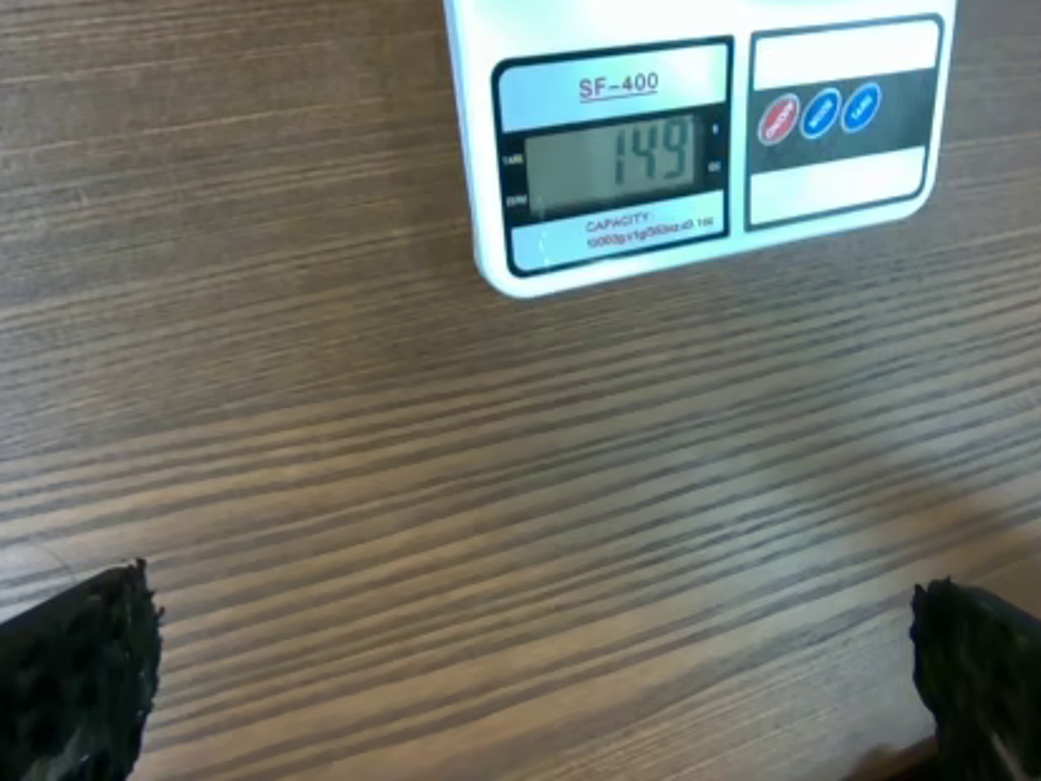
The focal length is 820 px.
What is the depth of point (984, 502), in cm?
32.9
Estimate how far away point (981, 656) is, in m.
0.086
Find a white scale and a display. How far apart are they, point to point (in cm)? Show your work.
White scale: at (701, 66), depth ≈ 21.3 cm
Display: at (618, 162), depth ≈ 21.4 cm
Gap in the image plane ≈ 3.3 cm
Depth gap = 21.4 - 21.3 = 0.1 cm
Total distance = sqrt(gap in the image plane^2 + depth gap^2) = sqrt(3.3^2 + 0.1^2) = 3.3 cm
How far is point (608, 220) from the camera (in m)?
0.219
